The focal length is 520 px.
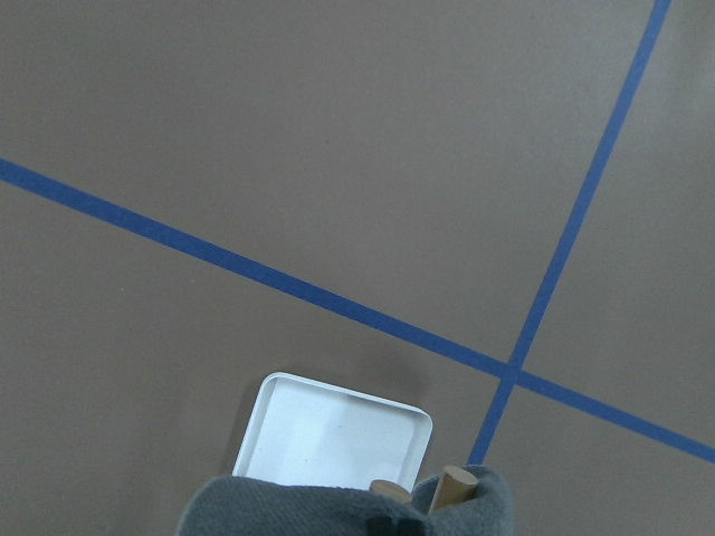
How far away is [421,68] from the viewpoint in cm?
29.9

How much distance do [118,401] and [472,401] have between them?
205 mm

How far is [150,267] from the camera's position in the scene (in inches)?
10.82

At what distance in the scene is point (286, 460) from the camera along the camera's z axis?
0.300m

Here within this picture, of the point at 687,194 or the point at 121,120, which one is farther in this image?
the point at 687,194

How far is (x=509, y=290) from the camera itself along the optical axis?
0.324 meters

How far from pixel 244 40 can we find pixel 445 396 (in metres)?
0.235

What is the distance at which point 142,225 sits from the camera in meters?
0.272

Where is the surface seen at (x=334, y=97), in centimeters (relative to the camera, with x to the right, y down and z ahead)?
(-1.3, -9.7, 28.9)

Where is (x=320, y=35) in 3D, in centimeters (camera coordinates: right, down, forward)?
(-2.1, -12.9, 28.4)

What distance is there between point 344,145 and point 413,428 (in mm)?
173

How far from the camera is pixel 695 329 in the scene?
1.180 ft

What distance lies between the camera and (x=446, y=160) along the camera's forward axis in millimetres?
307

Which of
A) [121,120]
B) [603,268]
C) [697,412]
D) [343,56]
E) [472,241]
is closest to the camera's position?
[121,120]

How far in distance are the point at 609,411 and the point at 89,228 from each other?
33.8 cm

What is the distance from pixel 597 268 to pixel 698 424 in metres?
0.145

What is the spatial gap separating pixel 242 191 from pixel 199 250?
40 mm

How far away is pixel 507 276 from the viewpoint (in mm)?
323

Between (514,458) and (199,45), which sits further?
(514,458)

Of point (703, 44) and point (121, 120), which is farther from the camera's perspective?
point (703, 44)

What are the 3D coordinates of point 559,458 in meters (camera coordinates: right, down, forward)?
(0.133, 0.124, 0.343)

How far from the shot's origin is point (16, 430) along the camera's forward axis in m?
0.267

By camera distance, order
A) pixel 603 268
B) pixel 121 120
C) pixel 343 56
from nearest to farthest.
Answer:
pixel 121 120 < pixel 343 56 < pixel 603 268
